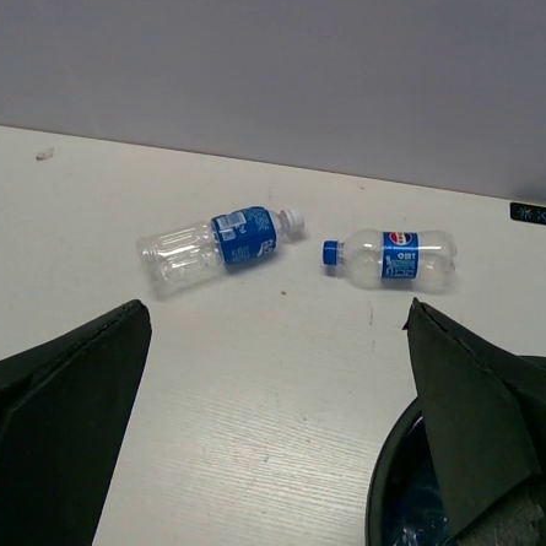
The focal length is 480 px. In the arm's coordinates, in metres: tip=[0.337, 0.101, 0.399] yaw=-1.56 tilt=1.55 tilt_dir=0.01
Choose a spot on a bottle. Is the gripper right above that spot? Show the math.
Bottle: at (376, 258)
Going straight down, the gripper lands at: (311, 524)
Gap right in the image ≈ 0.081 m
Gap up in the image ≈ 0.275 m
Image right, in the arm's axes = (cos(yaw), sin(yaw)) = (cos(-1.56), sin(-1.56)) = (0.011, -1.000)
Image up, in the arm's axes = (-sin(yaw), cos(yaw)) = (1.000, 0.011)
Move = gap right × image right + gap up × image up = 0.081 × (0.011, -1.000) + 0.275 × (1.000, 0.011) = (0.276, -0.078) m
Target = tip + move = (0.337, 0.101) + (0.276, -0.078) = (0.613, 0.023) m
Length of the move = √(0.276² + (-0.078)²) = 0.287 m
Lined up (within 0.02 m)? 0.287 ≥ 0.02, so no
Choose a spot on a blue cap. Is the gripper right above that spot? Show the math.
Blue cap: at (329, 246)
Going straight down, the gripper lands at: (311, 524)
Gap right in the image ≈ 0.026 m
Gap up in the image ≈ 0.298 m
Image right, in the arm's axes = (cos(yaw), sin(yaw)) = (cos(-1.56), sin(-1.56)) = (0.011, -1.000)
Image up, in the arm's axes = (-sin(yaw), cos(yaw)) = (1.000, 0.011)
Move = gap right × image right + gap up × image up = 0.026 × (0.011, -1.000) + 0.298 × (1.000, 0.011) = (0.298, -0.023) m
Target = tip + move = (0.337, 0.101) + (0.298, -0.023) = (0.635, 0.078) m
Length of the move = √(0.298² + (-0.023)²) = 0.299 m
Lined up (within 0.02 m)? 0.299 ≥ 0.02, so no
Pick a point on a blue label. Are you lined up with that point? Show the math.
Blue label: at (244, 232)
Going straight down, the gripper lands at: (311, 524)
Gap right in the image ≈ -0.077 m
Gap up in the image ≈ 0.306 m
Image right, in the arm's axes = (cos(yaw), sin(yaw)) = (cos(-1.56), sin(-1.56)) = (0.011, -1.000)
Image up, in the arm's axes = (-sin(yaw), cos(yaw)) = (1.000, 0.011)
Move = gap right × image right + gap up × image up = -0.077 × (0.011, -1.000) + 0.306 × (1.000, 0.011) = (0.305, 0.080) m
Target = tip + move = (0.337, 0.101) + (0.305, 0.080) = (0.642, 0.181) m
Length of the move = √(0.305² + 0.080²) = 0.315 m
Lined up (within 0.02 m)? 0.315 ≥ 0.02, so no
